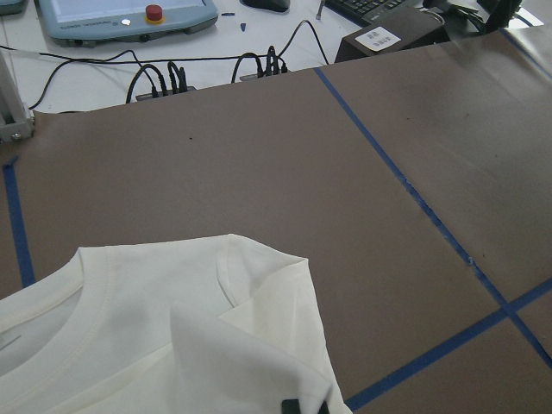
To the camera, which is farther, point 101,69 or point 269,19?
point 269,19

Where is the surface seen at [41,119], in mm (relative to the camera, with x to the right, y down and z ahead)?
(-260, -100, 444)

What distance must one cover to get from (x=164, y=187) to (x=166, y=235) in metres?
0.06

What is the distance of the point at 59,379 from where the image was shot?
0.30m

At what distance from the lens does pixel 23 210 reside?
1.243ft

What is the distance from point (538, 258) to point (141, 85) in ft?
2.01

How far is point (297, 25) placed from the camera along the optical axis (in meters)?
0.84

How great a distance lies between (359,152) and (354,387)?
275 millimetres

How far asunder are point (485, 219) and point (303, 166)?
0.717 feet

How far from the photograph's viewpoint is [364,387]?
33.4cm

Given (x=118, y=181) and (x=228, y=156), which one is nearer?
(x=118, y=181)

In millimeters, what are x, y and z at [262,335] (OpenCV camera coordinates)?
(-12, 109, 345)

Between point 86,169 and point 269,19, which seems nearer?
point 86,169

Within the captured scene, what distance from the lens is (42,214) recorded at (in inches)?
14.95

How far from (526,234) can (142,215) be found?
1.393 ft

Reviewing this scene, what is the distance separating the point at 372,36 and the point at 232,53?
25.6 centimetres

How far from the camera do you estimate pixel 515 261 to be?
434 millimetres

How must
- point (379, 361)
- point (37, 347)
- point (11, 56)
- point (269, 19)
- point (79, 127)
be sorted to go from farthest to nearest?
point (269, 19), point (11, 56), point (79, 127), point (379, 361), point (37, 347)

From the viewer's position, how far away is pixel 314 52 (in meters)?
0.80

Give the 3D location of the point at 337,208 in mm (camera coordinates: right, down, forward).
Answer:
(67, -1, 440)

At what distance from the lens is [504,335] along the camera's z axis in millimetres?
381

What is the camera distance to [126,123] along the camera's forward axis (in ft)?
1.52

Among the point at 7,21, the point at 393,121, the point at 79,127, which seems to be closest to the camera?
the point at 79,127
